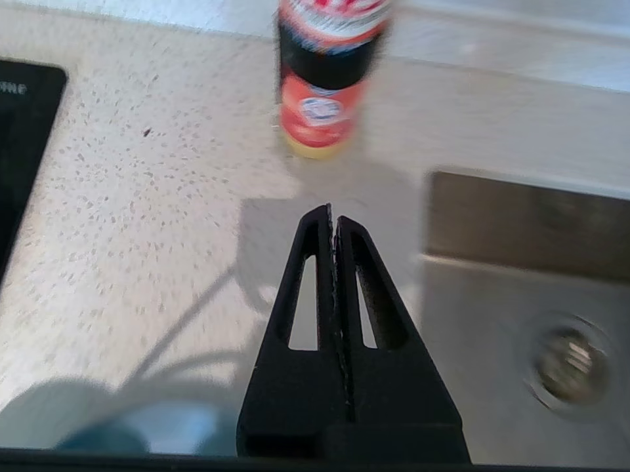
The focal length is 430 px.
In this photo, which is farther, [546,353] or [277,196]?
[546,353]

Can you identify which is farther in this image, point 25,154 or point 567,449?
point 567,449

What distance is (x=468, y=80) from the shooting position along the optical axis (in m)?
0.359

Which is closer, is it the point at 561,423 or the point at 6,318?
the point at 6,318

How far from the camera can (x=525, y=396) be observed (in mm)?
498

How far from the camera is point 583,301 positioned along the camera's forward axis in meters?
0.530

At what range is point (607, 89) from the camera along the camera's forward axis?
0.369 metres

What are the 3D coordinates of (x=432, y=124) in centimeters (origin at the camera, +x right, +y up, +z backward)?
(9.1, 8.7, -34.2)

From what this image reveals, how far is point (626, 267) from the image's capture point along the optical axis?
476 mm

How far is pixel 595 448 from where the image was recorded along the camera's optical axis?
0.490 meters

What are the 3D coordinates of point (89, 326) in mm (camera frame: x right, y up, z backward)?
(-146, -58, -265)

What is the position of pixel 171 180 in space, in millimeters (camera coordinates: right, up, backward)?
(-103, 40, -300)

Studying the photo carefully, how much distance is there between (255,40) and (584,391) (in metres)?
0.517

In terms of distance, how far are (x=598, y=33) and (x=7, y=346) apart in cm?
47.0

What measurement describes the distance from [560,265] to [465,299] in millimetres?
107

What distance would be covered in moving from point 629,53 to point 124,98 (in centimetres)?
38.7

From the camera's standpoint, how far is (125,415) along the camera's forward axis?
24.4 centimetres

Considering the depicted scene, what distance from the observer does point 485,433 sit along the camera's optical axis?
48.5 centimetres

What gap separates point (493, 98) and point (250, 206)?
218mm

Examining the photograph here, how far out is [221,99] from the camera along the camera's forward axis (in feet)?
1.065

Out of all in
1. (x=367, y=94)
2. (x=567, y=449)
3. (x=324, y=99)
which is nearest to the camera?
(x=324, y=99)

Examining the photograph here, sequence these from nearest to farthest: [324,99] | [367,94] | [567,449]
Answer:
1. [324,99]
2. [367,94]
3. [567,449]

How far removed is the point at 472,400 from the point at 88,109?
0.483 metres
